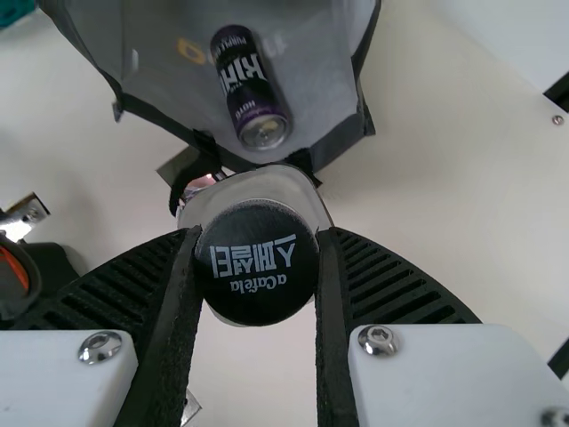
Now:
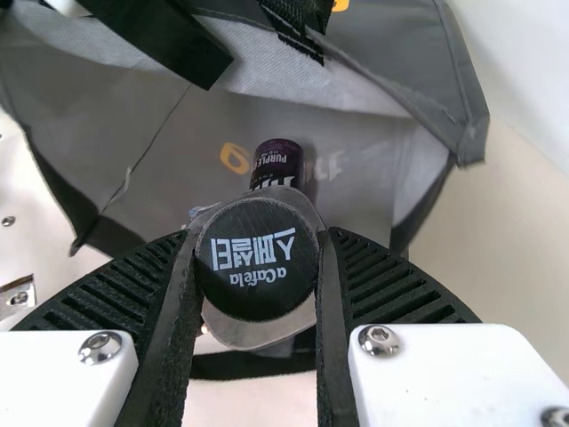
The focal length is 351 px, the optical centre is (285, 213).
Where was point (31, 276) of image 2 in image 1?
[34, 194]
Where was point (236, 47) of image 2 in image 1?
out of view
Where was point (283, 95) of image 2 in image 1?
out of view
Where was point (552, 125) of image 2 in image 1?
out of view
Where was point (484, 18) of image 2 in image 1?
out of view
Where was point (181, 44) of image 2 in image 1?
out of view
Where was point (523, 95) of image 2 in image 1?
out of view
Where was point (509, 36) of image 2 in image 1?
out of view
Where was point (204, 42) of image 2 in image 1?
out of view
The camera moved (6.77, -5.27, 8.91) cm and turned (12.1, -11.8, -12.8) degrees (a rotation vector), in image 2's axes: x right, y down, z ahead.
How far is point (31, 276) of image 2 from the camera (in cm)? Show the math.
Match in image 1: (34, 194)
Lens distortion: small
Corrected for the turn = (34, 194) rotated by (-12.1, 11.8, 12.8) degrees = (132, 224)
Parallax in x = 132 - 31 = 101 px
Pixels from centre = 132 - 285 = -153 px
Depth = (focal length * move right - pixels from centre * move ahead) / parallax = (351 * 6.77 - (-153) * 8.91) / 101 = (2376.27 - (-1363.23)) / 101 = 3739.5 / 101 = 37.0 cm
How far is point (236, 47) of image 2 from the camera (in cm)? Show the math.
Match in image 1: out of view, so can't triangulate
Estimated depth ≈ 17.9 cm
